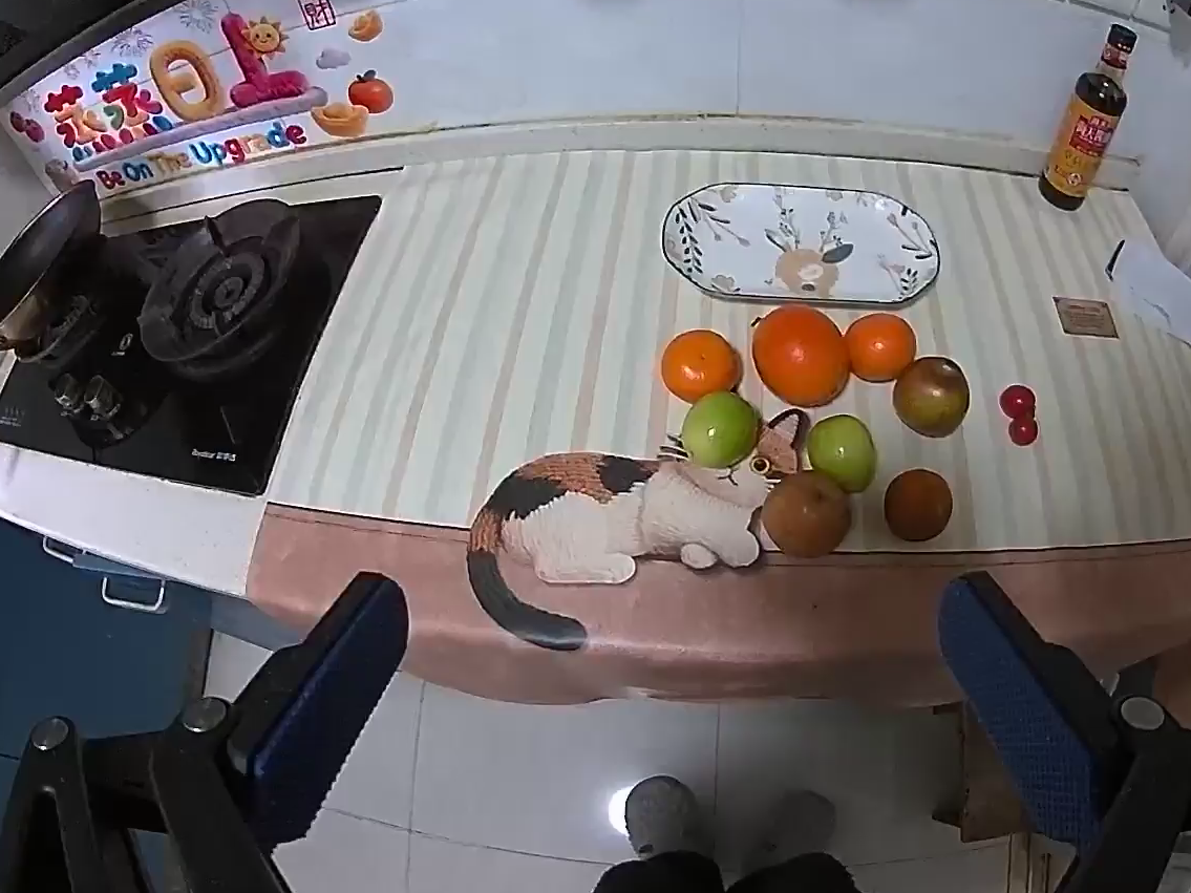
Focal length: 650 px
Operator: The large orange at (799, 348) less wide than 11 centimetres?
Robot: Yes
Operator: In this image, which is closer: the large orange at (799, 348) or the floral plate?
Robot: Of the large orange at (799, 348) and the floral plate, the one in front from the camera's view is the large orange.
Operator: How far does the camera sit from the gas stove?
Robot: The z-distance from the camera to the gas stove is 59.2 centimetres.
